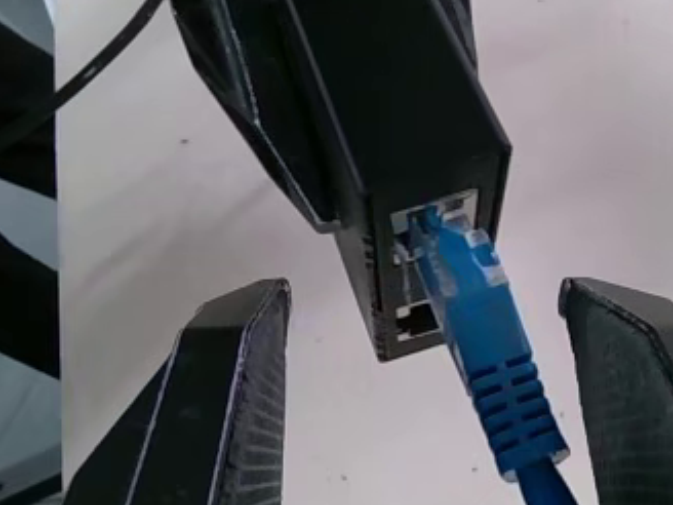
In terms of distance to the camera, which is greater: the spot at pixel (388, 249) or the spot at pixel (653, 107)?
=> The spot at pixel (653, 107).
Is the small black box located at (386, 70) nearer than 5 centimetres to the camera or not?
=> No.
Can you tell how much farther the camera is from the spot at pixel (173, 265) than from the spot at pixel (273, 64), in cm? A rough figure will do. Spell it out.
=> Eighteen centimetres.
